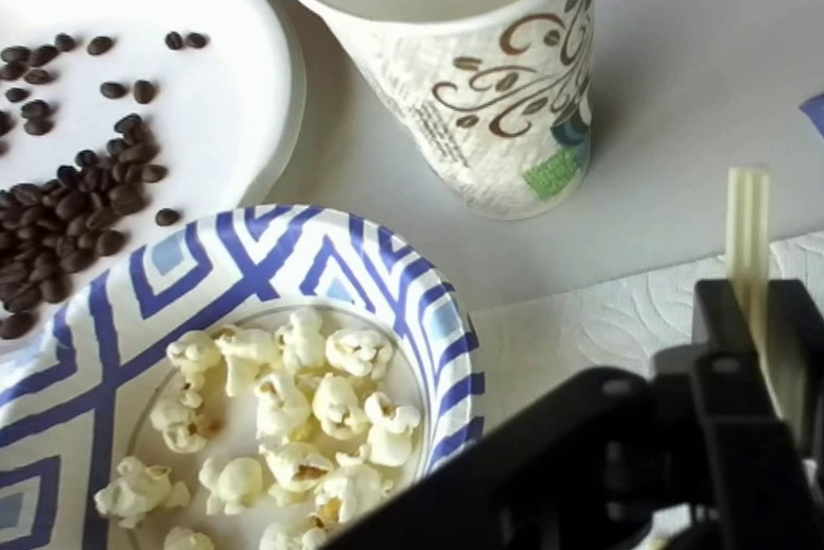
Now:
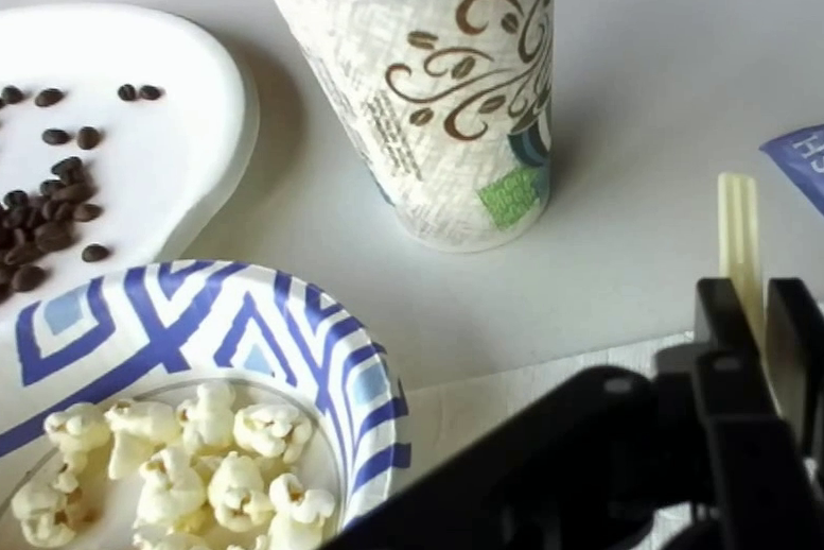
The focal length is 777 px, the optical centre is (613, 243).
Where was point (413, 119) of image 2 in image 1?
[459, 123]
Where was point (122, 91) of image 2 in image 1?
[169, 39]
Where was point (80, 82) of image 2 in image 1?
[126, 27]
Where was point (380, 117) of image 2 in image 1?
[427, 119]
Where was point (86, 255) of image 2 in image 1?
[159, 219]
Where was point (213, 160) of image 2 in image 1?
[268, 126]
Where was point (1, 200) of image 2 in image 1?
[73, 161]
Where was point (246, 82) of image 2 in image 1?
[290, 39]
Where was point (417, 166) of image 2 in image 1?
[464, 157]
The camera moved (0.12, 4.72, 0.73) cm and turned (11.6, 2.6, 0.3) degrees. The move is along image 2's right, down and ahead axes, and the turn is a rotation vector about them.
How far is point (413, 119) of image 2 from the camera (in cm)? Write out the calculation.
Same point in image 1: (459, 123)
Lens distortion: small
With the camera's turn undone = (459, 123) rotated by (-11.6, -2.6, -0.3) degrees = (423, 282)
Shift in y = 282 - 119 = 163 px
Pixels from centre = 282 - 243 = 39 px
Depth = (focal length · move down - pixels from centre · move ahead) / shift = (777 · 4.72 - 39 · 0.73) / 163 = (3667.44 - 28.47) / 163 = 3638.97 / 163 = 22.3 cm
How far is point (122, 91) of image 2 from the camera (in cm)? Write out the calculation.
Same point in image 1: (169, 39)
Lens distortion: small
With the camera's turn undone = (169, 39) rotated by (-11.6, -2.6, -0.3) degrees = (135, 200)
Shift in y = 200 - 91 = 109 px
Pixels from centre = 200 - 243 = -43 px
Depth = (focal length · move down - pixels from centre · move ahead) / shift = (777 · 4.72 - (-43) · 0.73) / 109 = (3667.44 - (-31.39)) / 109 = 3698.83 / 109 = 33.9 cm
